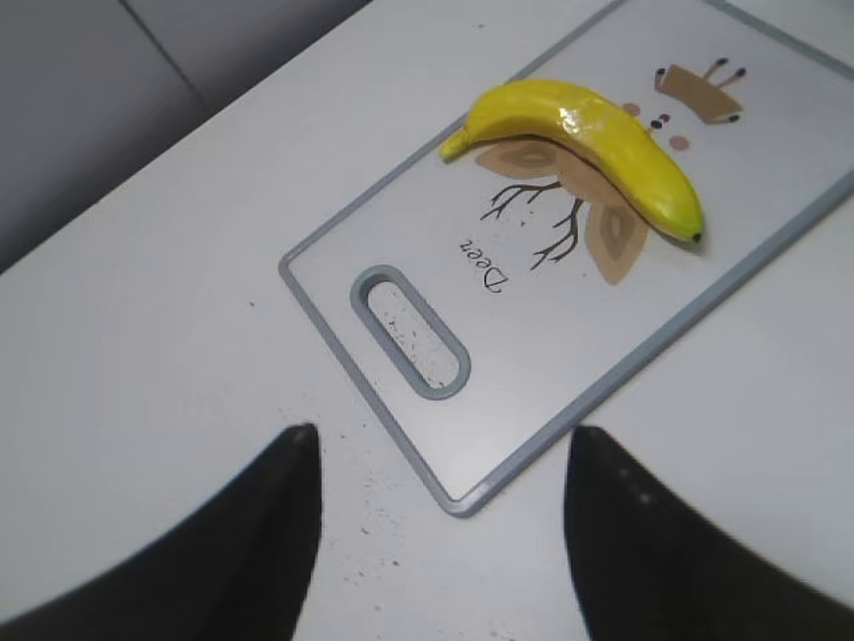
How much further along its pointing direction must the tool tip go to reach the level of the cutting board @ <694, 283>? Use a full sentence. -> Along the gripper's pointing direction, the cutting board @ <694, 283> lies ahead of the fingertips by 9.9 inches.
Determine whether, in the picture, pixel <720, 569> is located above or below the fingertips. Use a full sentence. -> Pixel <720, 569> appears below the fingertips in the picture.
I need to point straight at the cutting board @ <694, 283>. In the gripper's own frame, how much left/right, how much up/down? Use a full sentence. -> In the tool frame, pointing the fingers straight at the cutting board @ <694, 283> calls for a shift of 5.7 inches to the right and 1.9 inches down.
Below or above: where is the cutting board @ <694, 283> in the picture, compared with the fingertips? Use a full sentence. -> The cutting board @ <694, 283> appears above the fingertips in the picture.
